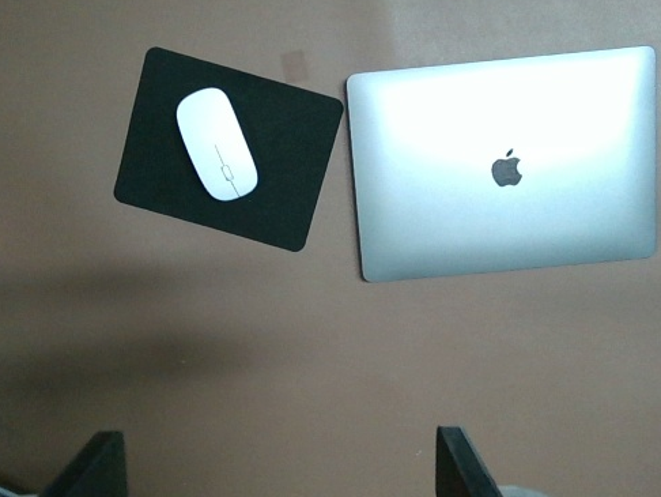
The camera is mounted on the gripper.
Question: How far is the white mouse at (214, 140) from my fingertips, in centimeters?
Answer: 39.6 centimeters

Question: Gripper frame: the silver-grey laptop at (495, 166)'s up/down offset from the tool axis, in centimeters?
Answer: Up: 10.5 centimeters

Question: What lateral correction lines the TCP up with the silver-grey laptop at (495, 166), in centimeters?
Answer: Right: 18.9 centimeters

Question: How far ahead of the fingertips, along the approach axis, is the silver-grey laptop at (495, 166), in centimeters?
Answer: 37.5 centimeters

